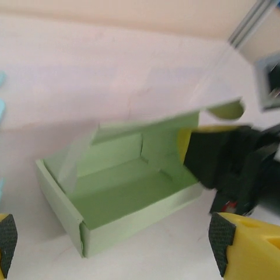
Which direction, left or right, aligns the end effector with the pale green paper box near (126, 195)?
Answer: Hmm, right.
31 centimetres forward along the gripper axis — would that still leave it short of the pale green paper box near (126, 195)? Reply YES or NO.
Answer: NO
